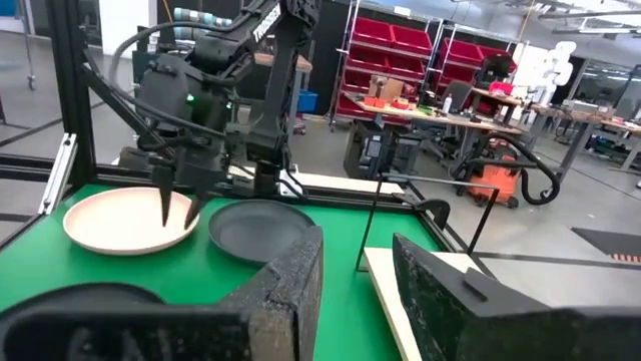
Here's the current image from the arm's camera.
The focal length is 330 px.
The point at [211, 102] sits 0.412 meters from the camera.
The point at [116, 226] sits 0.519 meters from the camera.
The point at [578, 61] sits 4.790 meters from the camera.
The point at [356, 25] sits 3.522 meters from the camera.
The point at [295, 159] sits 3.099 meters from the camera.
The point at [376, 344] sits 0.416 meters from the camera.
